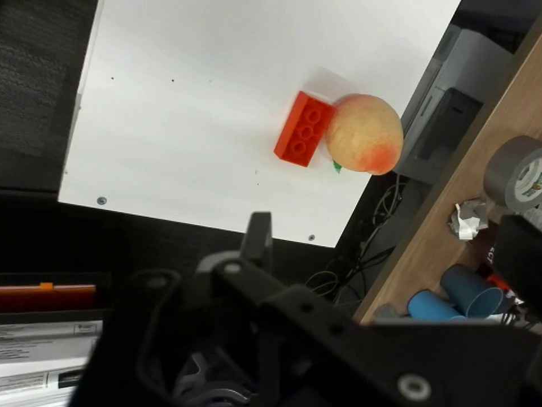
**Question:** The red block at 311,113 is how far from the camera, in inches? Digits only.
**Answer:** 15.3

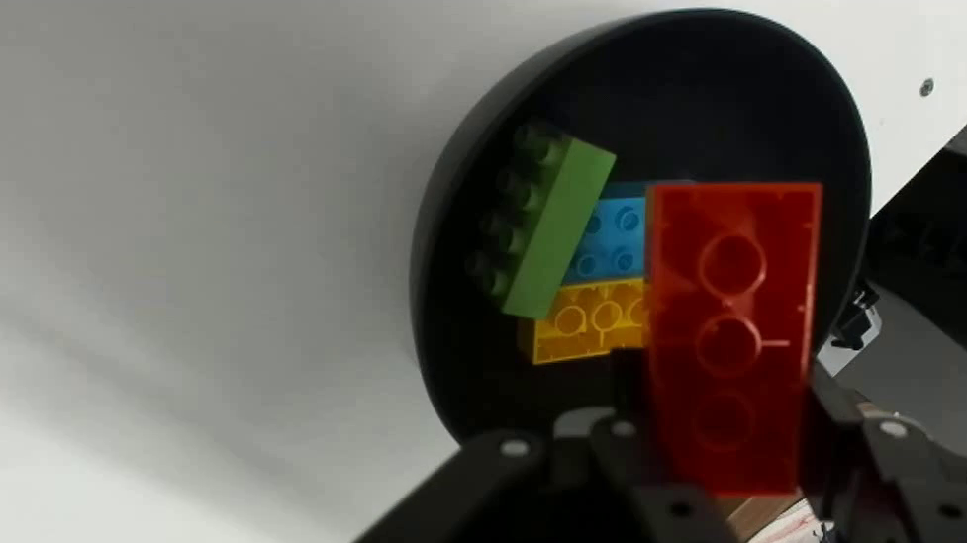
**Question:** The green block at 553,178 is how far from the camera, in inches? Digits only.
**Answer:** 8.8

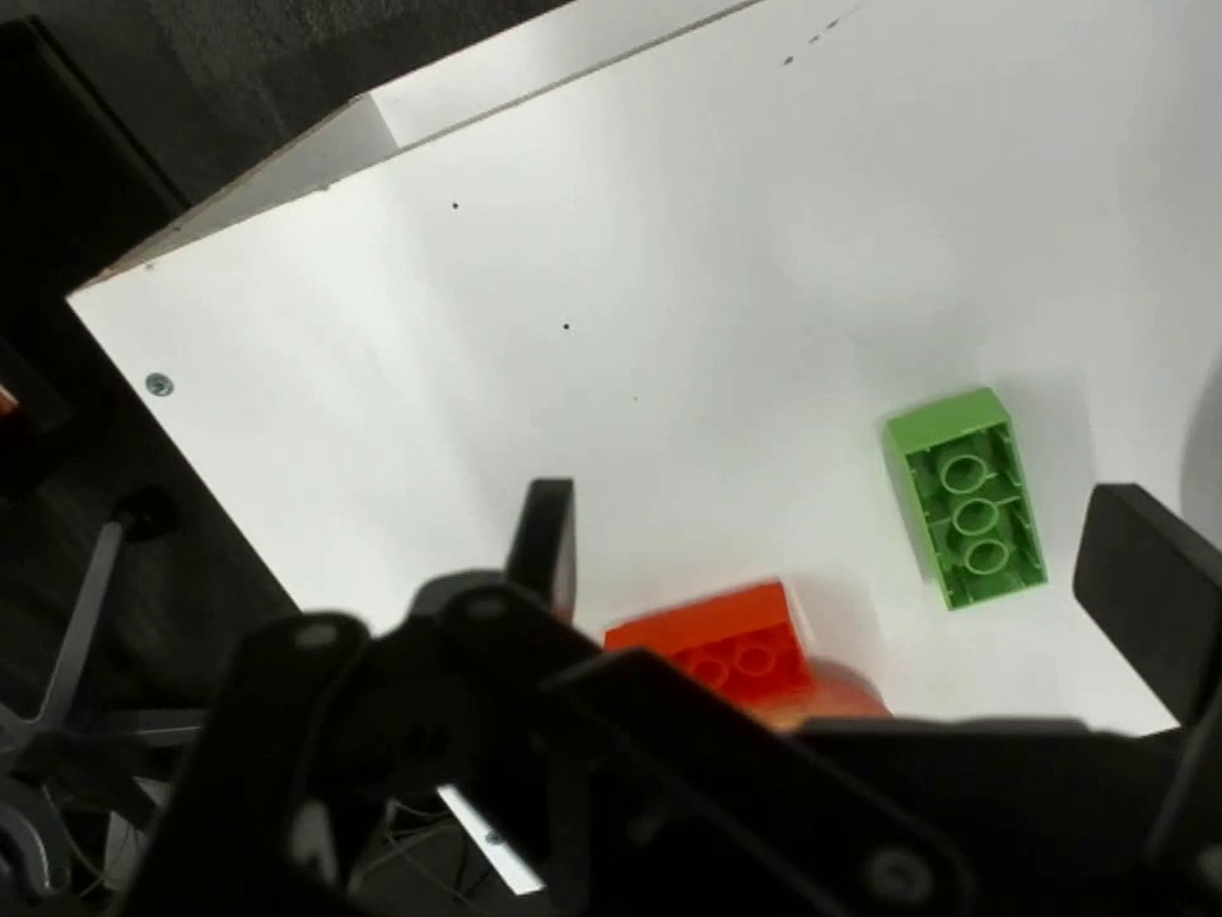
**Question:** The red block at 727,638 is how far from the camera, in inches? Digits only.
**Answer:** 11.9

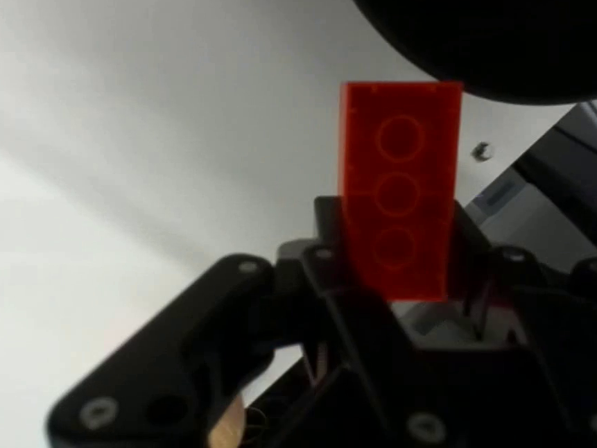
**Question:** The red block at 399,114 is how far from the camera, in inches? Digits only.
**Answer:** 5.5

